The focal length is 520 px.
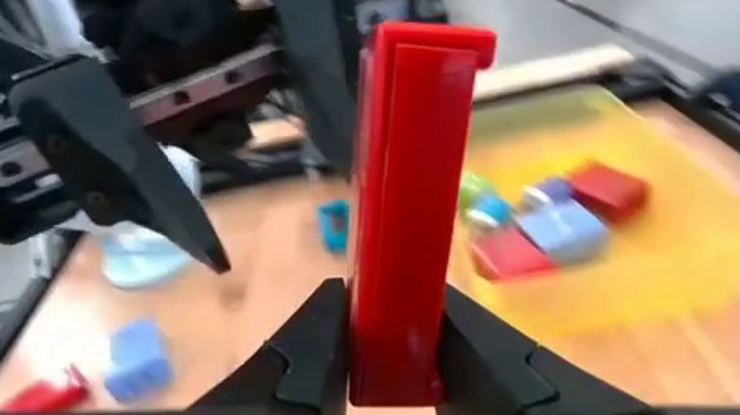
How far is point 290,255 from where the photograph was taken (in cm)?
50.2

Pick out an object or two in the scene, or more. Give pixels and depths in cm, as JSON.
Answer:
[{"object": "red block", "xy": [404, 205], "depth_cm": 7.8}]

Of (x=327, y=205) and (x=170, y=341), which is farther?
(x=327, y=205)

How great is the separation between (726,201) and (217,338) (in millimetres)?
395

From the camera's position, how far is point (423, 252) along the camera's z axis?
8.0 cm

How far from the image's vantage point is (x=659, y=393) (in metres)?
0.319

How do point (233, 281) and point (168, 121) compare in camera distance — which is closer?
point (168, 121)

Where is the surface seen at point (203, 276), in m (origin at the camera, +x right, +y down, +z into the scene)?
(-0.165, 0.068, 0.500)

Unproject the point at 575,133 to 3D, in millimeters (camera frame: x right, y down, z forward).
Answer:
(216, -77, 553)

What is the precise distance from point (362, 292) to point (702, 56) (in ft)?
10.012

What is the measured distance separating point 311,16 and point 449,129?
0.366 feet

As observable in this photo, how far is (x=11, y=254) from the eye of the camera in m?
2.349

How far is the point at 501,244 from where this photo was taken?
41.4cm

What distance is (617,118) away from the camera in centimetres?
50.3

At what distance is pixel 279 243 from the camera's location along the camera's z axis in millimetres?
524

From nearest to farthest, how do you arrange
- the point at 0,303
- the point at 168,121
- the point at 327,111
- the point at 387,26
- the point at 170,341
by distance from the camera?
1. the point at 387,26
2. the point at 327,111
3. the point at 168,121
4. the point at 170,341
5. the point at 0,303

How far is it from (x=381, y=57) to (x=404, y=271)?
32 millimetres

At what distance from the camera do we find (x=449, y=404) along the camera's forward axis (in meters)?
0.087
